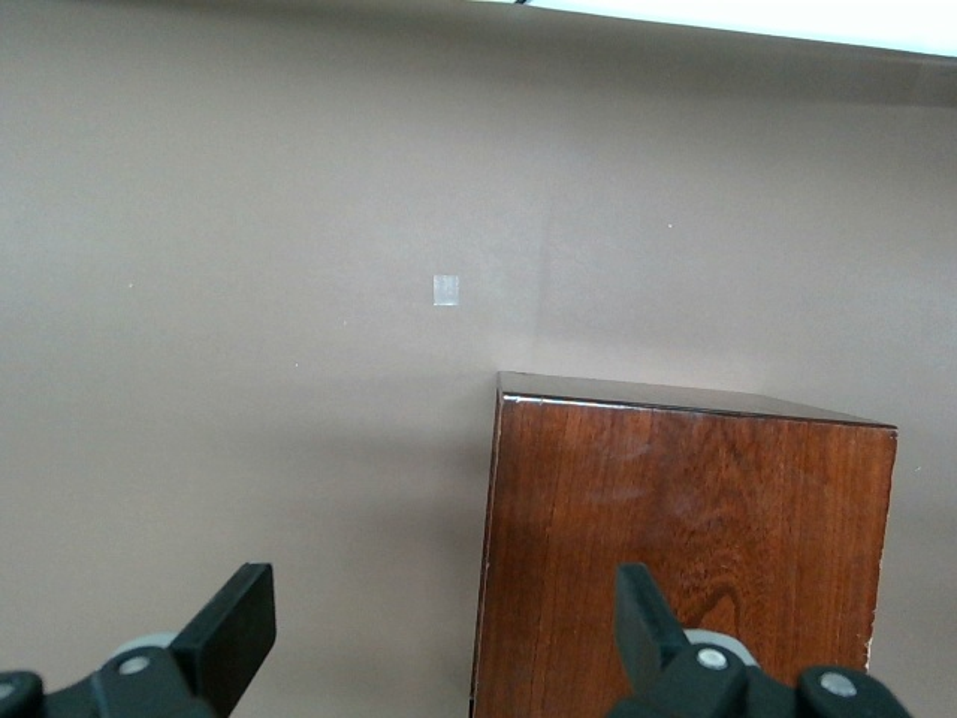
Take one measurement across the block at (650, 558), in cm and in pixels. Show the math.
Actual size ≈ 25.7 cm
Edge pixels: (485, 544), (877, 578)
Size in pixels = √((877 − 485)² + (578 − 544)²) = 393 px
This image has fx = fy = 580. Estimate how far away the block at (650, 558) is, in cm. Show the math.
Depth = focal length × actual size / size in pixels = 580 × 25.7 / 393 = 37.9 cm
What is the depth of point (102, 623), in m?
0.592
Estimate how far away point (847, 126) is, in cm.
56.6
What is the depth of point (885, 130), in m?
0.566
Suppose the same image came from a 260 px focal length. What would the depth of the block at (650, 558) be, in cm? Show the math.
Depth = focal length × actual size / size in pixels = 260 × 25.7 / 393 = 17.0 cm
